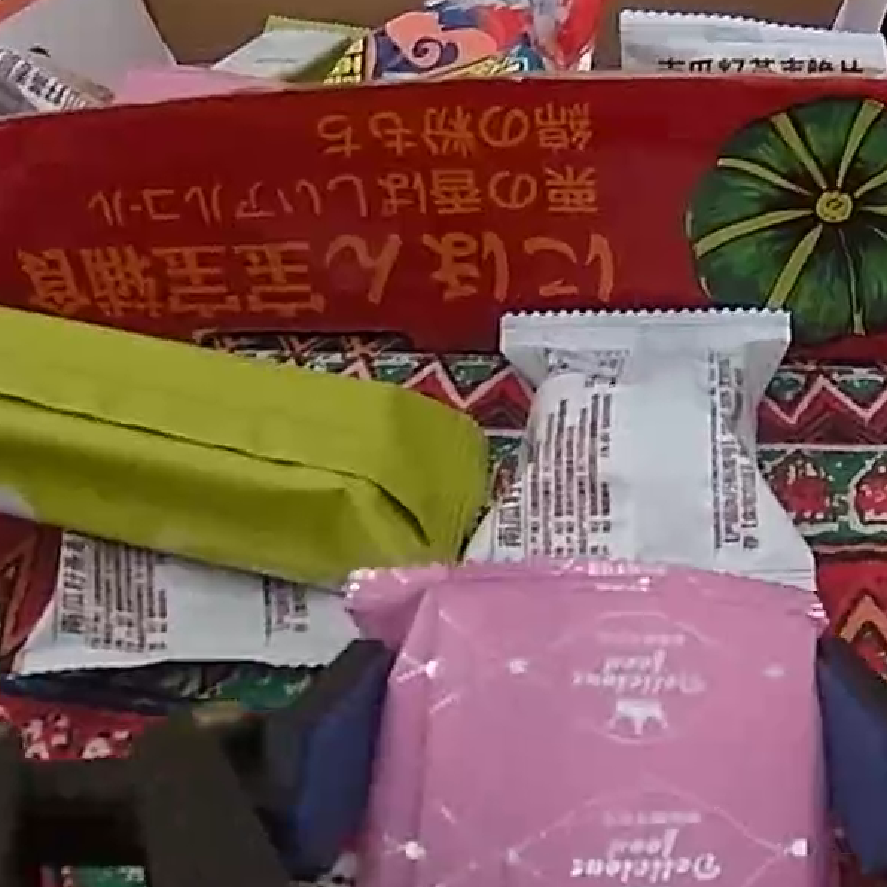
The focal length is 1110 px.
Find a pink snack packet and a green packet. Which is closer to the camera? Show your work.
Pink snack packet: at (600, 770), depth ≈ 10.8 cm
Green packet: at (79, 427), depth ≈ 17.7 cm
Comparison: 10.8 < 17.7
Closer to the camera: pink snack packet
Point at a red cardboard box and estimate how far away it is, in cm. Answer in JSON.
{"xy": [418, 212], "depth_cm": 23.5}
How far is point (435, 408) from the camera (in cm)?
20.5
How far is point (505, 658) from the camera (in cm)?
11.8
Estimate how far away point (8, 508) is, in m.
0.18
